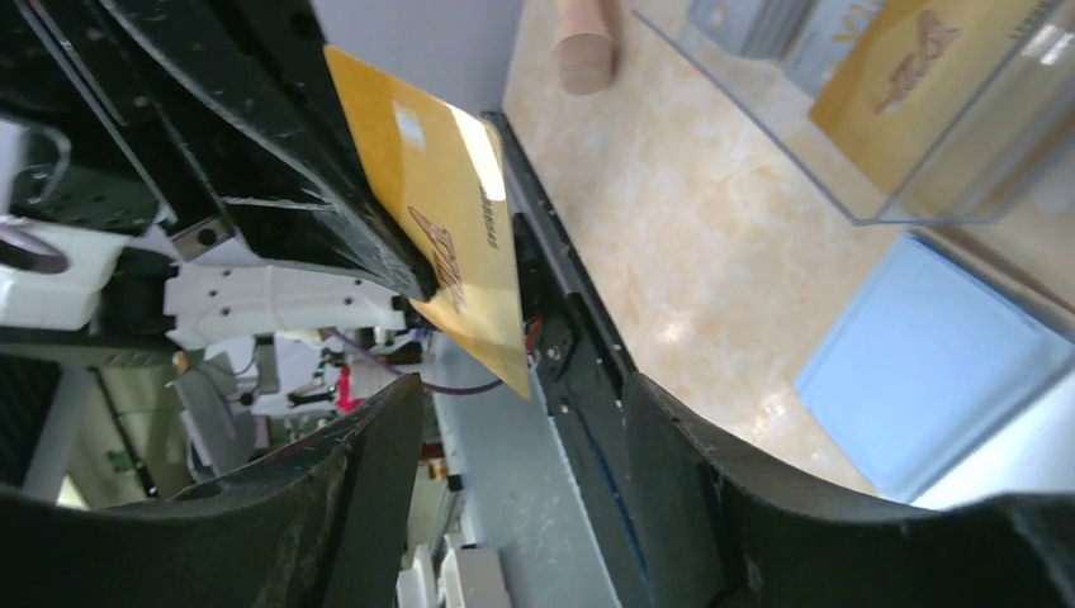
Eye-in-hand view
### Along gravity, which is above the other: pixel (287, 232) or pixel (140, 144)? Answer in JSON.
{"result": "pixel (140, 144)"}

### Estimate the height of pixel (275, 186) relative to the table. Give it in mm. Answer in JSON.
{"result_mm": 240}

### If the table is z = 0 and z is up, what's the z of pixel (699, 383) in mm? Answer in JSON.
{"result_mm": 0}

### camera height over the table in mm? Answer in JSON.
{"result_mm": 231}

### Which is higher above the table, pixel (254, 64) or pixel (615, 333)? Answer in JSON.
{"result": "pixel (254, 64)"}

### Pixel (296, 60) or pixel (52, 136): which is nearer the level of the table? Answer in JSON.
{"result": "pixel (296, 60)"}

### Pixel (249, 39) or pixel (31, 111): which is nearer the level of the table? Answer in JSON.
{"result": "pixel (249, 39)"}

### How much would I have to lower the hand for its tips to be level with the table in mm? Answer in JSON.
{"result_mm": 177}

